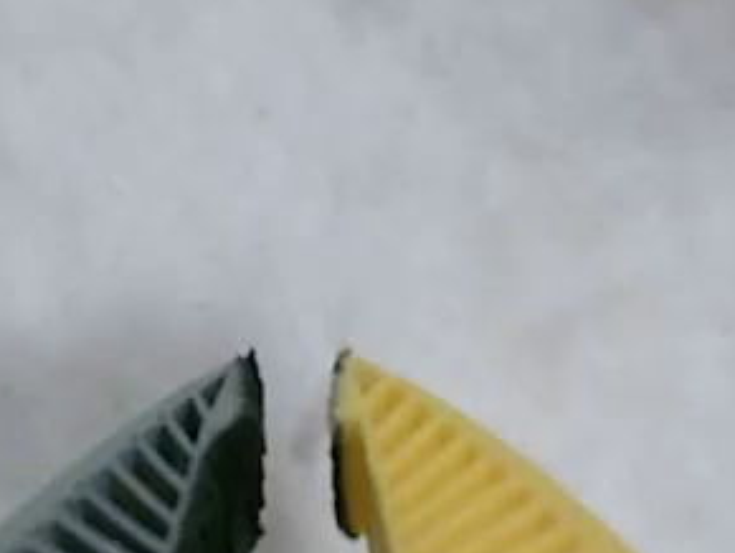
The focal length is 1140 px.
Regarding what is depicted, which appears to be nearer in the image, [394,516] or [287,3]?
[394,516]

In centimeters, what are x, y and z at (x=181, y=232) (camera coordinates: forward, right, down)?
(15.6, -2.5, -0.6)

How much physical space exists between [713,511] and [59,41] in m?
0.108

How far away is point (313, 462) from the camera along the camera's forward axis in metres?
0.153

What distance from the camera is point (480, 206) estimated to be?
15.5cm

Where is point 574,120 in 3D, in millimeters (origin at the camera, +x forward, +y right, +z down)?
(156, 28, -21)

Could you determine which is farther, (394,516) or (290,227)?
(290,227)

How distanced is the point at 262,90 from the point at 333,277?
28mm

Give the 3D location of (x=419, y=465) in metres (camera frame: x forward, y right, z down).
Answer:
(0.118, 0.005, 0.019)

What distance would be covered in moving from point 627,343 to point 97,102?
79 millimetres

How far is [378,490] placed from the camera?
11.5 cm

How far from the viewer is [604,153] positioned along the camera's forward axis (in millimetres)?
155

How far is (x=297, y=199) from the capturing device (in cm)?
15.6

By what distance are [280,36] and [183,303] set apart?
0.129 feet

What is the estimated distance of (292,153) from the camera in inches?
6.18

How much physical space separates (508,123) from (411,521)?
0.065m

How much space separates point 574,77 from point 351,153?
0.032 metres

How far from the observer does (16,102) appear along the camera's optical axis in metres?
0.157

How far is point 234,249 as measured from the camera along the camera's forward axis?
0.156 m

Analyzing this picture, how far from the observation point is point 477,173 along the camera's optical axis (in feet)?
0.511
